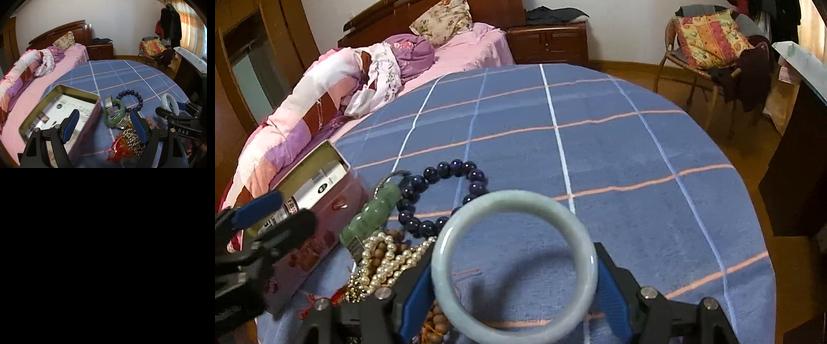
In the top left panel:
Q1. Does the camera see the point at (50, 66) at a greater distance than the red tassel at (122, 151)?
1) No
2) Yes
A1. 2) Yes

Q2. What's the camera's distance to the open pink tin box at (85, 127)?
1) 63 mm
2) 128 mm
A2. 2) 128 mm

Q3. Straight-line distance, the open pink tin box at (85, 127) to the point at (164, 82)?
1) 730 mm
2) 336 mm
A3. 2) 336 mm

